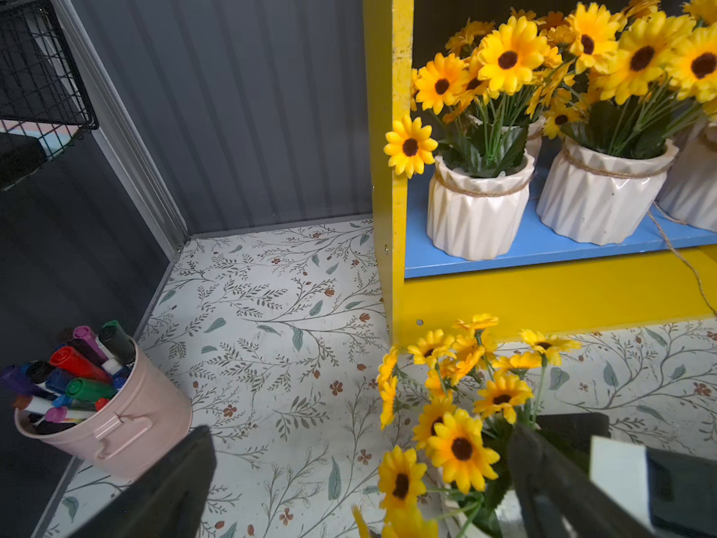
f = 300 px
1. Please compare the point at 38,325 and the point at 572,187 and say which is nearer to the camera.
The point at 572,187
2. Of the two, the point at 243,355 and the point at 659,150, which one is farther back?
The point at 243,355
3. What distance is the point at 376,459 from the camera at?
30.9 cm
